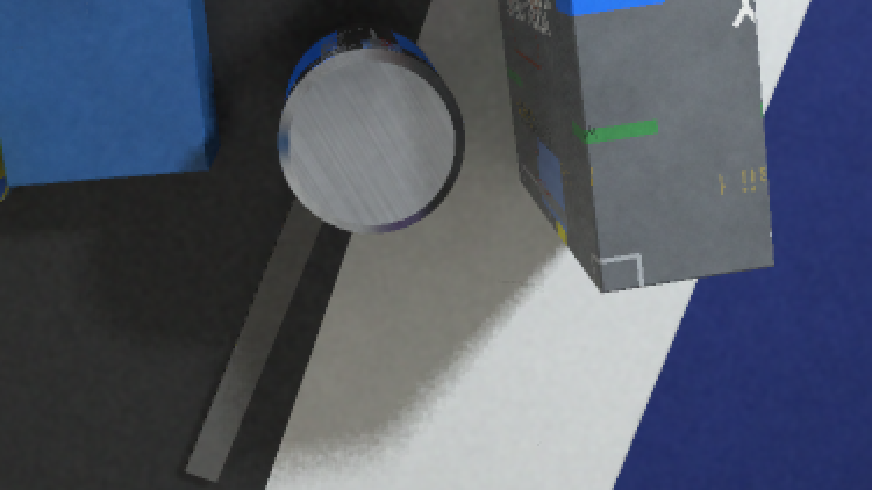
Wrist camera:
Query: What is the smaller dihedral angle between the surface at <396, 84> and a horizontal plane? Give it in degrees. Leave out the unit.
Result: 0
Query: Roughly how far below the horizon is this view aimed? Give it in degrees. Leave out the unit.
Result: 75
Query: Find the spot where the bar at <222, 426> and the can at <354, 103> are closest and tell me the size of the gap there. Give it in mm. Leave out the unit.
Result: 18
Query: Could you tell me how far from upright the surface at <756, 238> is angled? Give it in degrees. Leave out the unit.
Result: 89
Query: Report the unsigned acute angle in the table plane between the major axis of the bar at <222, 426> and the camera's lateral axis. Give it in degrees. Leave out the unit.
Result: 67
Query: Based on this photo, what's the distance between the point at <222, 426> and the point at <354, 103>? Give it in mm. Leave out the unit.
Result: 208
